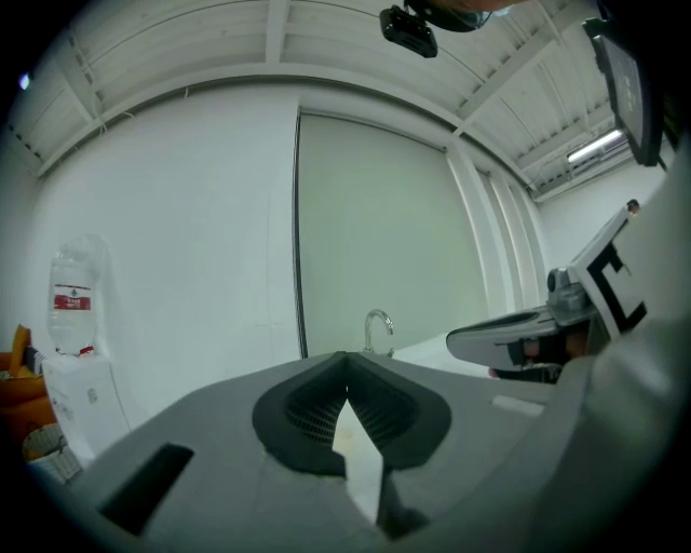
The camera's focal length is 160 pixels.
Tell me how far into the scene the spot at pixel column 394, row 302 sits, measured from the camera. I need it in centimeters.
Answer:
87.9 cm
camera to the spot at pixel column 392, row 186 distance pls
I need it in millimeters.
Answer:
1037 mm
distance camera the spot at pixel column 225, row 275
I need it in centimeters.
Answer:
51.3 cm
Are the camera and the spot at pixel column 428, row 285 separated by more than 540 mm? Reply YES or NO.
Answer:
YES
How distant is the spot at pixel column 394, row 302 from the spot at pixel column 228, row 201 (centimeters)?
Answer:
94.4 cm
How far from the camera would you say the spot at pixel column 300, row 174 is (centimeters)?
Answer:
85.7 cm
